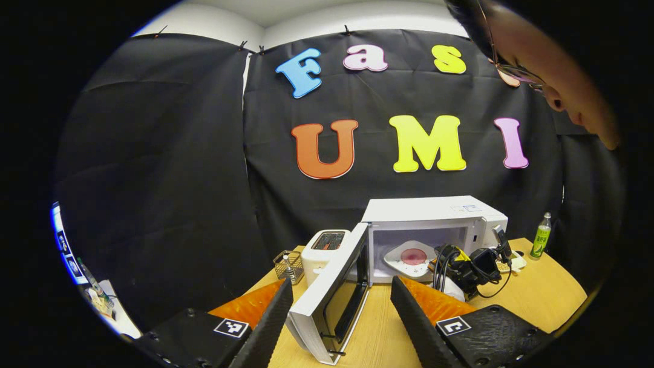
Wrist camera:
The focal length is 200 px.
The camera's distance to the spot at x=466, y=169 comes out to 26.8 in.
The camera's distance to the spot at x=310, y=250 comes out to 18.3 in.
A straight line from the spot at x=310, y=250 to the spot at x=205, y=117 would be 29.8 in long.
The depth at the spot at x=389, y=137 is 30.7 in.
